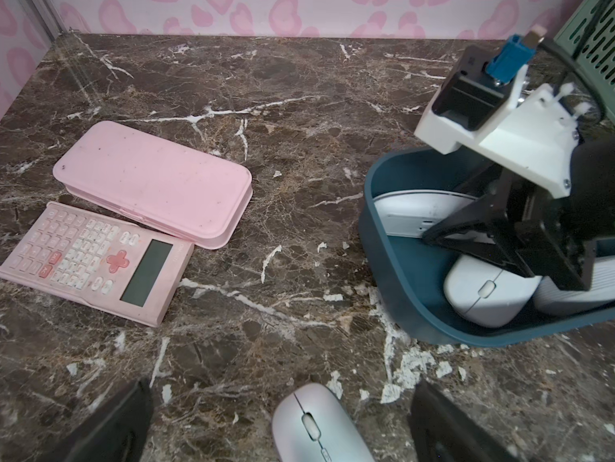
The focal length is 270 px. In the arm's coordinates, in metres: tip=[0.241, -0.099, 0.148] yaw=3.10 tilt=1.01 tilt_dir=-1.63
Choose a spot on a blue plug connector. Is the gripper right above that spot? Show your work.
Blue plug connector: pixel (504, 62)
Spot straight below the gripper: (273, 406)
Error right in the image ≈ 0.120 m
Error up in the image ≈ 0.145 m
Image right, in the arm's axes = (cos(yaw), sin(yaw)) = (cos(3.10), sin(3.10)) = (-0.999, 0.042)
Image up, in the arm's axes = (-sin(yaw), cos(yaw)) = (-0.042, -0.999)
Move = error right × image right + error up × image up = 0.120 × (-0.999, 0.042) + 0.145 × (-0.042, -0.999) = (-0.126, -0.140) m
Goal = tip + move = (0.241, -0.099) + (-0.126, -0.140) = (0.115, -0.239) m
Distance to move = √((-0.126)² + (-0.140)²) = 0.188 m
Lined up (within 0.02 m)? 0.188 ≥ 0.02, so no
